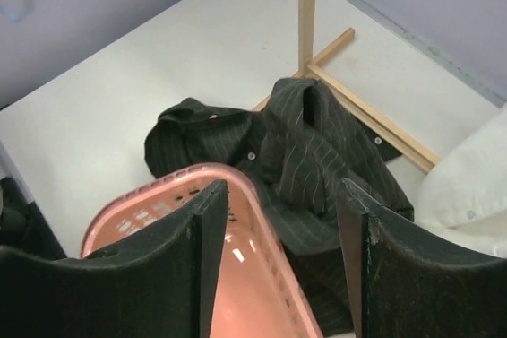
From the hand's current position, the dark cloth at pixel <297, 147> is to the right.
Projected onto the approach axis, the distance from the fingertips to the dark cloth at pixel <297, 147> comes to 9.3 cm.
The gap from the gripper tips to the white shirt at pixel <492, 199> is around 39.2 cm.
